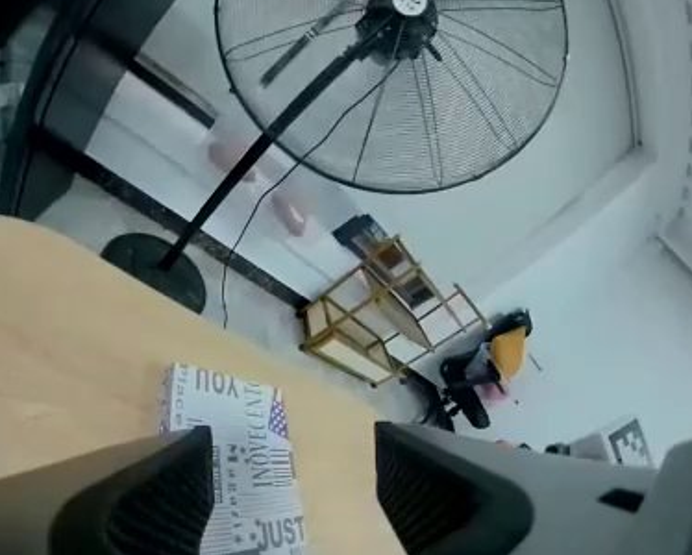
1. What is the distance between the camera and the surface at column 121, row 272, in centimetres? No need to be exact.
About 28 cm from the camera.
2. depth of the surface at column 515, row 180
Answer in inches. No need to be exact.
Close to 53 in.
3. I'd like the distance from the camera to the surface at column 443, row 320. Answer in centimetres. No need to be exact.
Around 174 cm.
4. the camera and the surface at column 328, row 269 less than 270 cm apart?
yes
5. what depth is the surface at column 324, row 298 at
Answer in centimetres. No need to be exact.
About 140 cm.
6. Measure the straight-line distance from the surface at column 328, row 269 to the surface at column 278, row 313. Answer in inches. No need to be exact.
Roughly 13 in.
